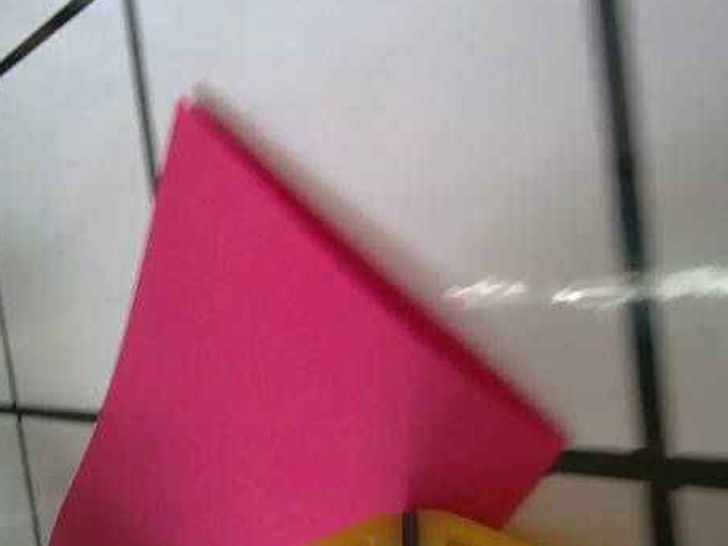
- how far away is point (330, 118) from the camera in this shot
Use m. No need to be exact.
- 0.10 metres
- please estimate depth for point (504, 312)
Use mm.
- 85 millimetres
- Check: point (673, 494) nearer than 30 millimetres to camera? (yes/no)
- no
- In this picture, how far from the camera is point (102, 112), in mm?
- 152 millimetres
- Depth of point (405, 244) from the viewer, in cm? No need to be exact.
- 10 centimetres
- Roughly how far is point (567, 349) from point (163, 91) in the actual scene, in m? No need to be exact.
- 0.10 metres
